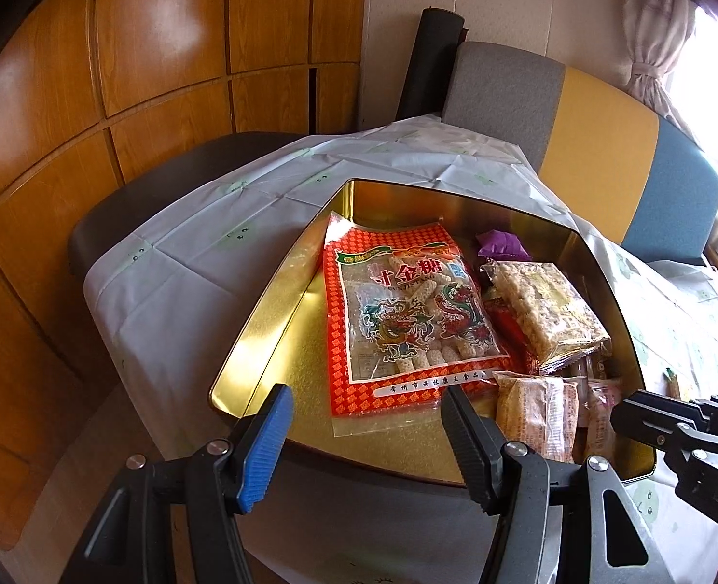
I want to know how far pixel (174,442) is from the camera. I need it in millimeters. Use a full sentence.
From where the picture was taken, pixel (174,442) is about 164 millimeters away.
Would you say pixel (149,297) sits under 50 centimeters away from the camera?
Yes.
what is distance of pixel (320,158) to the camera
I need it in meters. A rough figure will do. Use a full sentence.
The distance from the camera to pixel (320,158) is 0.49 meters.
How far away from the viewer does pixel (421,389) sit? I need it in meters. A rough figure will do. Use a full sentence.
Looking through the camera, pixel (421,389) is about 0.18 meters away.
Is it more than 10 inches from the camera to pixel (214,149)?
Yes.
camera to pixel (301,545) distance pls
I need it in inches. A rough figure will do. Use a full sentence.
The camera is separated from pixel (301,545) by 5 inches.
